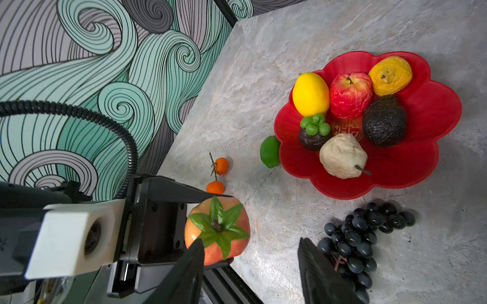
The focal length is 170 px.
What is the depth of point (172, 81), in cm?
66.8
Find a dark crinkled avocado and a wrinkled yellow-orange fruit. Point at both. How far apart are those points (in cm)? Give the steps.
Dark crinkled avocado: pixel (384, 120), depth ~ 24.5 cm
Wrinkled yellow-orange fruit: pixel (391, 74), depth ~ 24.8 cm
Offset in the image plane ~ 6.5 cm
Depth offset = 24.8 - 24.5 = 0.3 cm
Total distance = sqrt(offset in the image plane**2 + depth offset**2) = sqrt(6.5**2 + 0.3**2) = 6.5 cm
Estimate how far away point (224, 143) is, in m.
0.502
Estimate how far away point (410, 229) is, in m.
0.232
